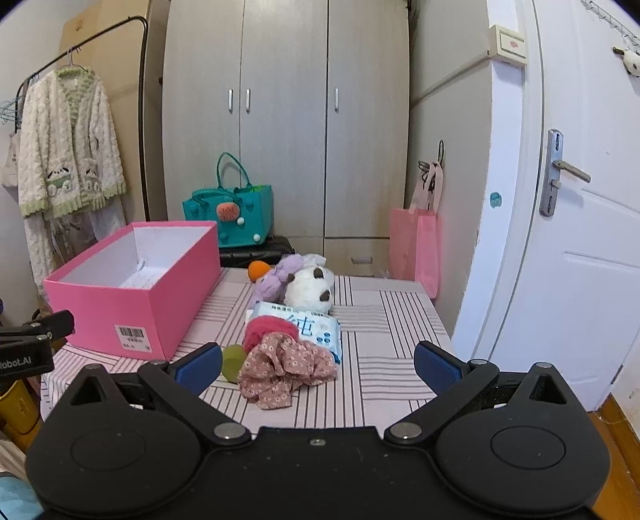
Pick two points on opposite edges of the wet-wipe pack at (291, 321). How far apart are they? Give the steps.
True size ≈ 12.9 cm
Edges: (255, 306), (340, 342)
Size in the image = √((340 - 255)² + (342 - 306)²) = 92 px
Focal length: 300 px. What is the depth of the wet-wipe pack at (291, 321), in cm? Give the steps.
Distance = focal length · true size / size in the image = 300 · 12.9 / 92 = 42.1 cm
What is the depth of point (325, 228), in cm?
128.7
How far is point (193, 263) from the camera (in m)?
0.433
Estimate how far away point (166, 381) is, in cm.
7.3
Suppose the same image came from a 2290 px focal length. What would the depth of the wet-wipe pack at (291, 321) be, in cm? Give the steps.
Distance = focal length · true size / size in the image = 2290 · 12.9 / 92 = 321.1 cm
